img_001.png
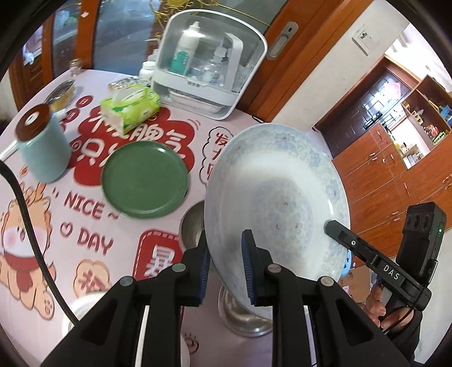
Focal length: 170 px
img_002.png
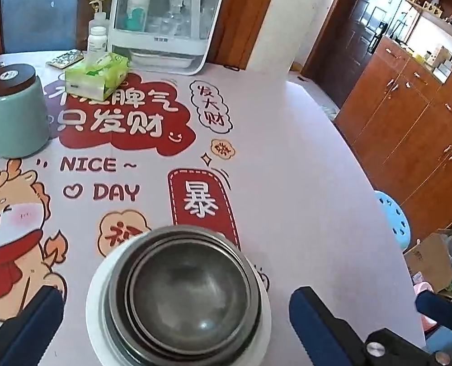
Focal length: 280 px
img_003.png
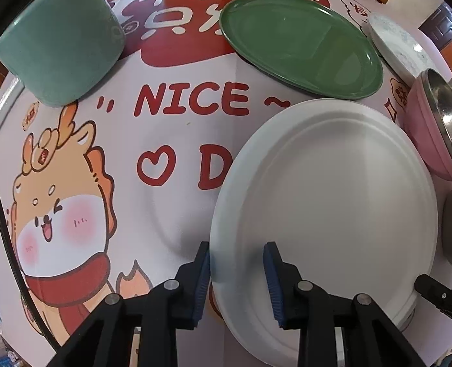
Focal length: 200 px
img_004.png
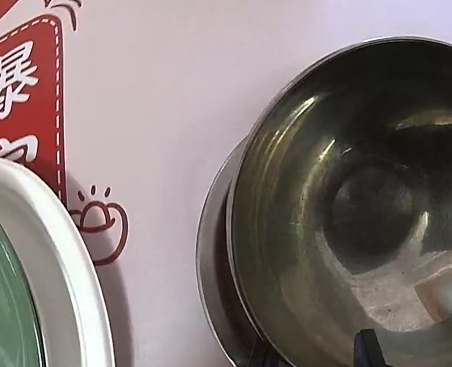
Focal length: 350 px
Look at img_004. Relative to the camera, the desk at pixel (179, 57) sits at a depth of 22 cm.
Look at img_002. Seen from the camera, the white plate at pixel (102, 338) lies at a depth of 24 cm.
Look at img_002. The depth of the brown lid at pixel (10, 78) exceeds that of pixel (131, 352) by 8 cm.
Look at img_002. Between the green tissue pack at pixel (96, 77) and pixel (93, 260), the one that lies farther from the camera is the green tissue pack at pixel (96, 77).
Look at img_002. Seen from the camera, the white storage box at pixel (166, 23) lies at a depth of 60 cm.
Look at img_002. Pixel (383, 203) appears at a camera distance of 116 cm.
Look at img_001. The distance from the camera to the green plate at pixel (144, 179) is 32 cm.
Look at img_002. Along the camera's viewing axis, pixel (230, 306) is 24 cm out.
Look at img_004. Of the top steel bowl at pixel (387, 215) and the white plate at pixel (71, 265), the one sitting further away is the white plate.
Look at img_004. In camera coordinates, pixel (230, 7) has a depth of 24 cm.
